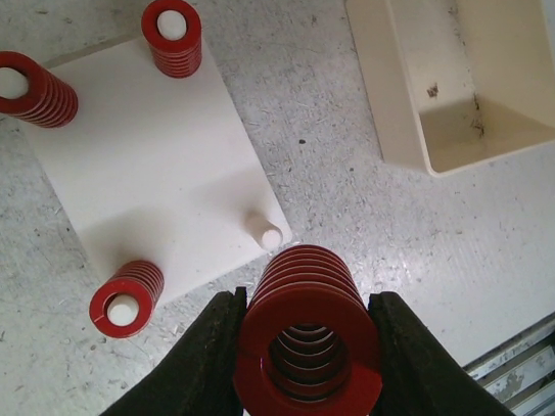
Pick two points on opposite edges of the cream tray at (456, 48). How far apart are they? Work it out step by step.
Real size ≈ 12.3 cm
Edges: (360, 66), (545, 24)
Apparent size = √((545 − 360)² + (66 − 24)²) = 190 px
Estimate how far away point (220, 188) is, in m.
0.260
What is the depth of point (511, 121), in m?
0.296
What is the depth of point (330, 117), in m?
0.293
